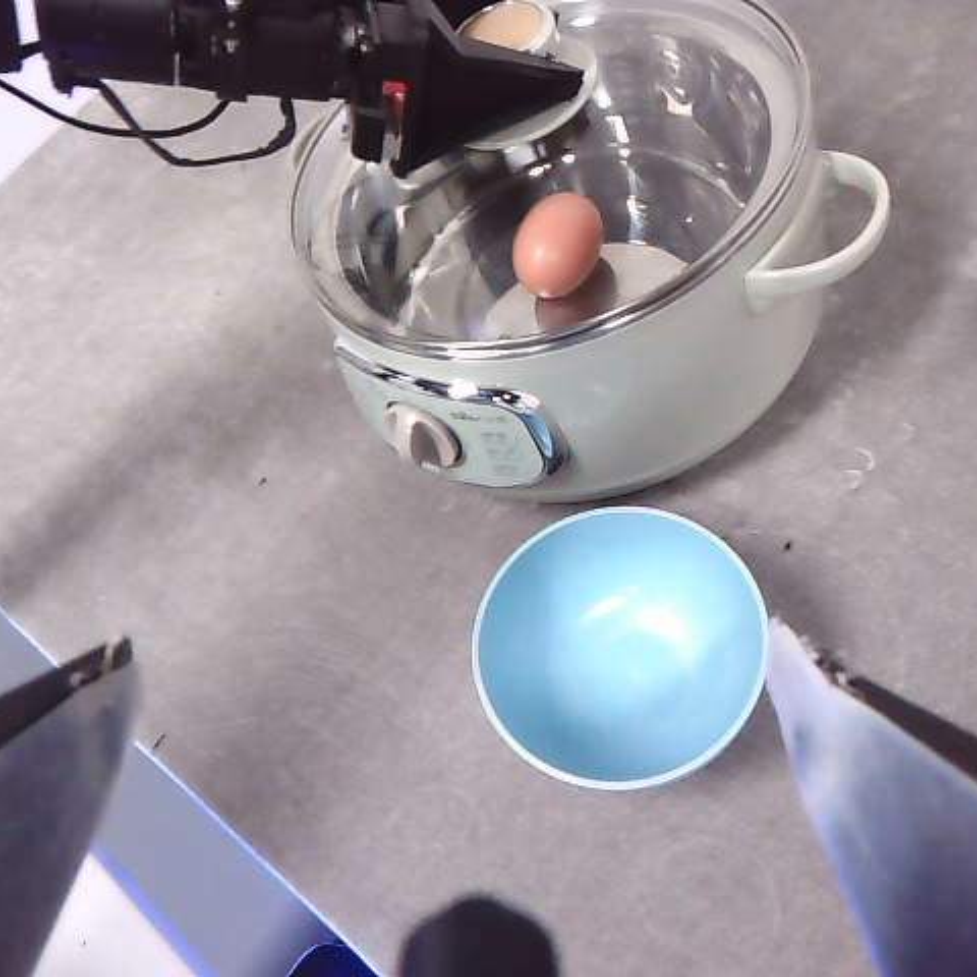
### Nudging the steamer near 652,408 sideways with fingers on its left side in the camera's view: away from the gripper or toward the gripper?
Away from the gripper.

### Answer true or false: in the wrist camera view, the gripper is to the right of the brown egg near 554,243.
False.

